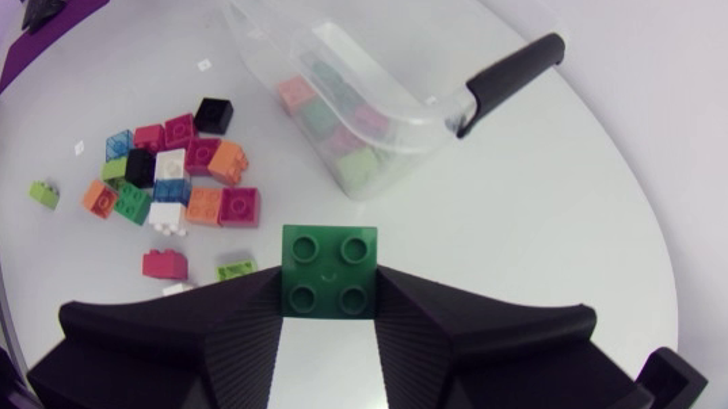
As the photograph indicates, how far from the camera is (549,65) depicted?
0.464 feet

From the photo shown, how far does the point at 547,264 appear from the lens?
291mm

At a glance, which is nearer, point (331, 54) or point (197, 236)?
point (331, 54)

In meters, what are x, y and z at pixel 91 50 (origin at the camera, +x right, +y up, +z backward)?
(-0.442, 0.253, -0.309)

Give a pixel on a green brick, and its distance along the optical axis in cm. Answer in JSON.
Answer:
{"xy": [328, 271], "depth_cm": 9.3}

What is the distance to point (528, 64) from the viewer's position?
129 mm

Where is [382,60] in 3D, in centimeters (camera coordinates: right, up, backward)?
(2.5, 17.0, -33.6)

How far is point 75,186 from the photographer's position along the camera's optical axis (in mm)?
243

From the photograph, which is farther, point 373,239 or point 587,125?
point 587,125

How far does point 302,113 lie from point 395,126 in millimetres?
144

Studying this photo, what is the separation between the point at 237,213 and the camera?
24.5cm

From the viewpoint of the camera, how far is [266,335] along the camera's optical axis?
0.240 feet

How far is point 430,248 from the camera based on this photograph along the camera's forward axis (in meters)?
0.280

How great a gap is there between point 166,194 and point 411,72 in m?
0.277

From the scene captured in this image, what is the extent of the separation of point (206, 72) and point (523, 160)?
1.293 feet

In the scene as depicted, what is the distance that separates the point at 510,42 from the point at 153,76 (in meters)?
0.401

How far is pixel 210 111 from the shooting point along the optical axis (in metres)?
0.274

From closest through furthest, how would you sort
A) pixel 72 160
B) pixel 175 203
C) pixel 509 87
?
pixel 509 87 → pixel 175 203 → pixel 72 160
